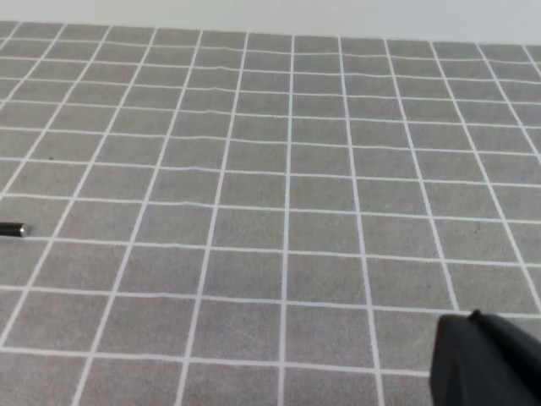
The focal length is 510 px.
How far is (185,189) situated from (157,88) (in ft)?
0.49

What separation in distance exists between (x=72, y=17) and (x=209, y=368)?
1.523 feet

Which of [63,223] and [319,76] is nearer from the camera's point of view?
[63,223]

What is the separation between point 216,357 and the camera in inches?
10.82

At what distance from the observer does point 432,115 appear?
1.551 feet

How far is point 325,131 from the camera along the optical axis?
1.473 feet

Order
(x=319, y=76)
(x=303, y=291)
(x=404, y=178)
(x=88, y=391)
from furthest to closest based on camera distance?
(x=319, y=76), (x=404, y=178), (x=303, y=291), (x=88, y=391)

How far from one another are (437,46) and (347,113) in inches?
6.64

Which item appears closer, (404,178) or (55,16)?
(404,178)

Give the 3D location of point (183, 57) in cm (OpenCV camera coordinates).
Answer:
(-7.9, -16.5, 52.9)

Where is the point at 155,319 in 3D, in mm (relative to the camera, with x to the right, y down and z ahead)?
(-59, 57, 290)

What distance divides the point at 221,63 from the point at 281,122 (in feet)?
0.37

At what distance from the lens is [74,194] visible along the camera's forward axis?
0.37m

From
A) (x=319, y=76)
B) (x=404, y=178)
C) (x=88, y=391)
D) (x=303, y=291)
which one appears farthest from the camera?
(x=319, y=76)

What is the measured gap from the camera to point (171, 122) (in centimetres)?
44.5

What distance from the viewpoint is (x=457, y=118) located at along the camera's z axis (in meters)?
0.47

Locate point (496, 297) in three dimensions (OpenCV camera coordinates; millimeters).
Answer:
(147, 49, 324)

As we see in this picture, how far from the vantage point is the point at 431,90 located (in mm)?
501

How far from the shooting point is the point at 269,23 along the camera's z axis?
56.4 centimetres

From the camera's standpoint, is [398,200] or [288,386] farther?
[398,200]

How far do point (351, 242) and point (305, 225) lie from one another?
3.4cm

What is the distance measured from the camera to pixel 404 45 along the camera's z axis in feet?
1.83

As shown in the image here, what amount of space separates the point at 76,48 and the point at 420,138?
13.99 inches
